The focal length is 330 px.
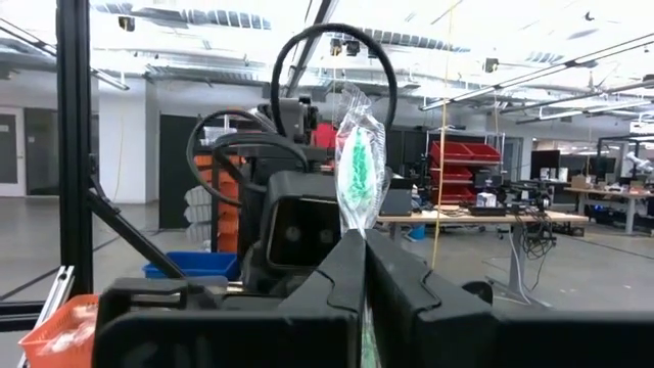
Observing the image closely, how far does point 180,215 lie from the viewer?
3740mm

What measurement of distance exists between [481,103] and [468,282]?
523.0 cm

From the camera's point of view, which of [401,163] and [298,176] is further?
[401,163]

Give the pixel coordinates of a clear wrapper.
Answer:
[357, 153]

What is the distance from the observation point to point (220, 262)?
2.170 meters

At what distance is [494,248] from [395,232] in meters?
2.095

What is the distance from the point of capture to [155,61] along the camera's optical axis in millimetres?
4437

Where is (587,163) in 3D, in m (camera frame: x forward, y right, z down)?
(5.093, 4.022, -0.345)

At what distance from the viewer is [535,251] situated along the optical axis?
2.969 metres

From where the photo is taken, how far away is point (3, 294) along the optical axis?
2.377 meters

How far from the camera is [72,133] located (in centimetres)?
52.5

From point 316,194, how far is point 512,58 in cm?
518.2

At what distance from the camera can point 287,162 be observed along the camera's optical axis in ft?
0.758

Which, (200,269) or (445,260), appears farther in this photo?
(445,260)

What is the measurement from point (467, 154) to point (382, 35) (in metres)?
2.021

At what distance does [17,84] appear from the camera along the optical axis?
175.74 inches

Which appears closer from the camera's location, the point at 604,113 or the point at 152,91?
the point at 152,91

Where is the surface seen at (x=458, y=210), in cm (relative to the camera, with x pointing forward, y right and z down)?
(253.3, 99.5, 19.1)
